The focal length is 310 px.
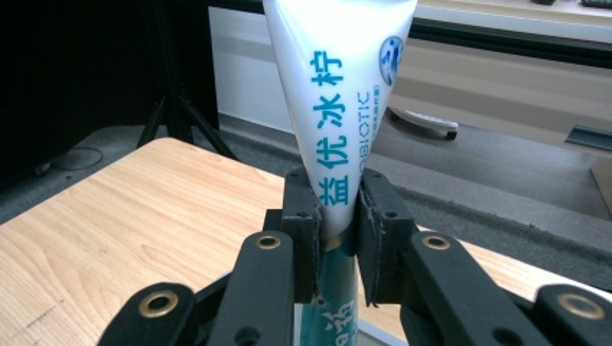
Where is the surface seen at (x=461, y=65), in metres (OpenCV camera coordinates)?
(0.544, -0.375, 1.090)

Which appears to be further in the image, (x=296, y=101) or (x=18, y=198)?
(x=18, y=198)

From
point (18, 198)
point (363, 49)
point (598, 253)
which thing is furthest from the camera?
point (18, 198)

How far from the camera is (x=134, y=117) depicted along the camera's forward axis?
1519 millimetres

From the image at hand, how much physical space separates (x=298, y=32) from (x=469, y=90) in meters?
1.23

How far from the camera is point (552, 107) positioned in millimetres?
1036

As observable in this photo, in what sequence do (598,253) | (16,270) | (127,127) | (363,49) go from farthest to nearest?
(127,127) > (598,253) > (16,270) > (363,49)

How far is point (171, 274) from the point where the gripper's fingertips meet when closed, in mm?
266

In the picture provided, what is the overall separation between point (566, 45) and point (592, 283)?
2.661 ft

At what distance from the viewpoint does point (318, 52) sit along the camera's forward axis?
72mm

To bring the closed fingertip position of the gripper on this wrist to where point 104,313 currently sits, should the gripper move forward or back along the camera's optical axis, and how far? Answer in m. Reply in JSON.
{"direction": "forward", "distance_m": 0.167}

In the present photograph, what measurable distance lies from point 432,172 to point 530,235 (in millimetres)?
456

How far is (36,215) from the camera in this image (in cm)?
37.0

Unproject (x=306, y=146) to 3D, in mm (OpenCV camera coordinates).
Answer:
(0, -7, 83)

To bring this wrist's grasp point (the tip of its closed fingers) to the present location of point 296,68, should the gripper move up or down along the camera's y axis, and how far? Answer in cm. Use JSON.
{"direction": "up", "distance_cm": 3.1}

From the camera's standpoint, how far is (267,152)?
5.158 feet

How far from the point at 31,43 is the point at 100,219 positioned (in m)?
1.11

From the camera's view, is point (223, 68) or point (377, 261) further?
point (223, 68)

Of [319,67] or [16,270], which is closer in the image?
[319,67]

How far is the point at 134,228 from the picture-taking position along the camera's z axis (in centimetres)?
36.0

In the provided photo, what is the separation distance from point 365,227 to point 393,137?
67.12 inches

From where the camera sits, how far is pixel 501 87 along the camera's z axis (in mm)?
1071

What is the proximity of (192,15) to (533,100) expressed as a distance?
131.0 centimetres

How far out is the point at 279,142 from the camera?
1.60 meters

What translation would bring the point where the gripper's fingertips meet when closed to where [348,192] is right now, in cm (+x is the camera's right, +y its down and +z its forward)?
(0.3, -0.1, -2.6)

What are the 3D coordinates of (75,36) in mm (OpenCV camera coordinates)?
(-860, -510, 1166)

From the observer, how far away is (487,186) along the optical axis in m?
1.40
